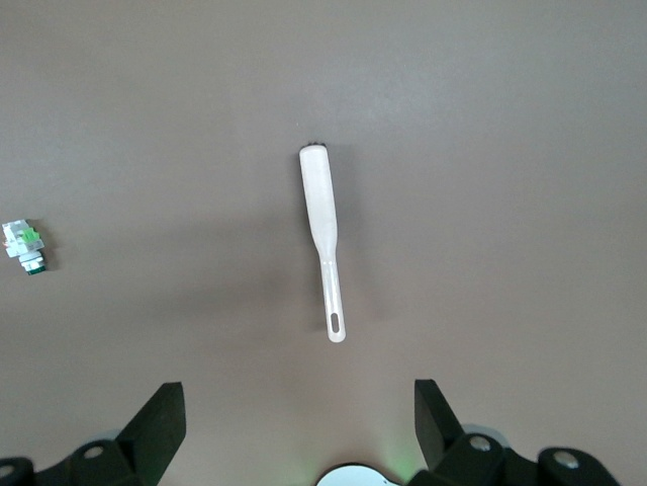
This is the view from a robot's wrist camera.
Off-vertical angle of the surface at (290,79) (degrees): 90 degrees
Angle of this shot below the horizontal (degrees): 76 degrees
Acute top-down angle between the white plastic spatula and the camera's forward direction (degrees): 9 degrees
